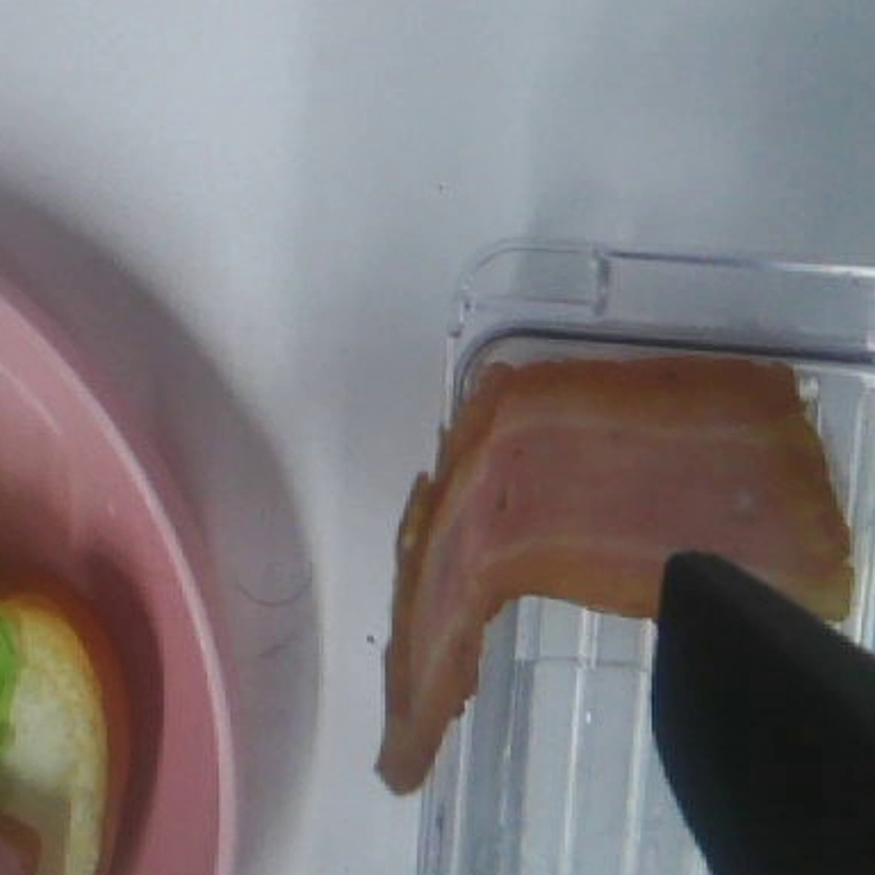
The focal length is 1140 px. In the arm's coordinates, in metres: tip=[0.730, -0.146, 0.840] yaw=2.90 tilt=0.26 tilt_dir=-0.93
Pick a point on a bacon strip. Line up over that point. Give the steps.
Bacon strip: pixel (582, 468)
Where the gripper would land: (367, 421)
Offset right in the picture ≈ 0.039 m
Offset up in the picture ≈ -0.003 m
Picture right, in the arm's axes = (cos(yaw), sin(yaw)) = (cos(2.90), sin(2.90)) = (-0.971, 0.239)
Picture up, in the arm's axes = (-sin(yaw), cos(yaw)) = (-0.239, -0.971)
Move = offset right · picture right + offset up · picture up = 0.039 · (-0.971, 0.239) + (-0.003) · (-0.239, -0.971) = (-0.037, 0.012) m
New position = tip + move = (0.730, -0.146) + (-0.037, 0.012) = (0.693, -0.134) m
Length of the move = √((-0.037)² + 0.012²) = 0.039 m
Lined up before moving (within 0.02 m)? 0.039 ≥ 0.02, so no
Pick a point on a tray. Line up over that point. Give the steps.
Tray: pixel (557, 841)
Where the gripper would land: (367, 421)
Offset right in the picture ≈ 0.039 m
Offset up in the picture ≈ -0.077 m
Picture right, in the arm's axes = (cos(yaw), sin(yaw)) = (cos(2.90), sin(2.90)) = (-0.971, 0.239)
Picture up, in the arm's axes = (-sin(yaw), cos(yaw)) = (-0.239, -0.971)
Move = offset right · picture right + offset up · picture up = 0.039 · (-0.971, 0.239) + (-0.077) · (-0.239, -0.971) = (-0.019, 0.084) m
New position = tip + move = (0.730, -0.146) + (-0.019, 0.084) = (0.711, -0.062) m
Length of the move = √((-0.019)² + 0.084²) = 0.086 m
Lined up before moving (within 0.02 m)? 0.086 ≥ 0.02, so no
